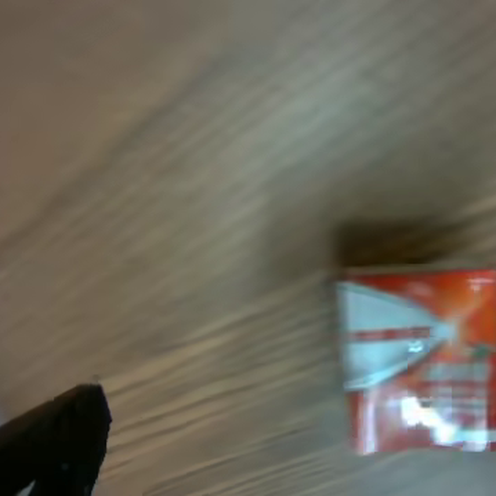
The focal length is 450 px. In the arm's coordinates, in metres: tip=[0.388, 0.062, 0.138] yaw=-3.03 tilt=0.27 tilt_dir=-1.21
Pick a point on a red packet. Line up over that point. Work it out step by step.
Red packet: at (422, 332)
Going straight down, the gripper lands at: (335, 268)
Gap right in the image ≈ 0.041 m
Gap up in the image ≈ -0.023 m
Image right, in the arm's axes = (cos(yaw), sin(yaw)) = (cos(-3.03), sin(-3.03)) = (-0.994, -0.111)
Image up, in the arm's axes = (-sin(yaw), cos(yaw)) = (0.111, -0.994)
Move = gap right × image right + gap up × image up = 0.041 × (-0.994, -0.111) + (-0.023) × (0.111, -0.994) = (-0.043, 0.018) m
New position = tip + move = (0.388, 0.062) + (-0.043, 0.018) = (0.345, 0.080) m
Distance to move = √((-0.043)² + 0.018²) = 0.047 m
Already lined up (within 0.02 m)? 0.047 ≥ 0.02, so no
